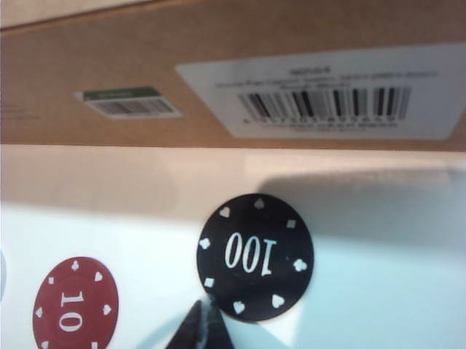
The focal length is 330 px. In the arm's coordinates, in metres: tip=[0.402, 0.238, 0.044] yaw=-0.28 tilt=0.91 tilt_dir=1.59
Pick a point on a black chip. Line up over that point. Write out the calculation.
Black chip: pixel (254, 255)
Going straight down, the gripper lands at: (223, 300)
Error right in the image ≈ 0.010 m
Error up in the image ≈ 0.014 m
Image right, in the arm's axes = (cos(yaw), sin(yaw)) = (cos(-0.28), sin(-0.28)) = (0.961, -0.276)
Image up, in the arm's axes = (-sin(yaw), cos(yaw)) = (0.276, 0.961)
Move = error right · image right + error up · image up = 0.010 · (0.961, -0.276) + 0.014 · (0.276, 0.961) = (0.013, 0.011) m
Goal = tip + move = (0.402, 0.238) + (0.013, 0.011) = (0.415, 0.249) m
Length of the move = √(0.013² + 0.011²) = 0.017 m
Lined up before moving (within 0.02 m)? 0.017 < 0.02, so yes
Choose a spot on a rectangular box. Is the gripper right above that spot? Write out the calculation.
Rectangular box: pixel (233, 73)
Going straight down, the gripper lands at: (223, 300)
Error right in the image ≈ 0.021 m
Error up in the image ≈ 0.051 m
Image right, in the arm's axes = (cos(yaw), sin(yaw)) = (cos(-0.28), sin(-0.28)) = (0.961, -0.276)
Image up, in the arm's axes = (-sin(yaw), cos(yaw)) = (0.276, 0.961)
Move = error right · image right + error up · image up = 0.021 · (0.961, -0.276) + 0.051 · (0.276, 0.961) = (0.034, 0.043) m
Goal = tip + move = (0.402, 0.238) + (0.034, 0.043) = (0.436, 0.281) m
Length of the move = √(0.034² + 0.043²) = 0.055 m
Lined up (within 0.02 m)? 0.055 ≥ 0.02, so no
